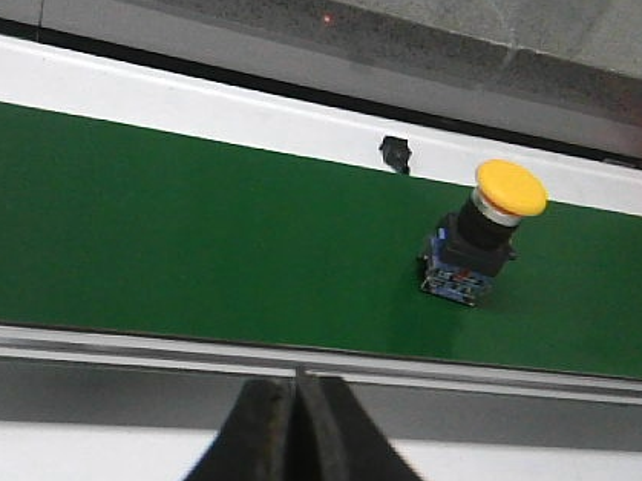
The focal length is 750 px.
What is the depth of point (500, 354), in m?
0.391
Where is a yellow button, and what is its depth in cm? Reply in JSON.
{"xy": [507, 184], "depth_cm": 37.6}
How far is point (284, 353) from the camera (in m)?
0.352
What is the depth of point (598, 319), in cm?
43.9
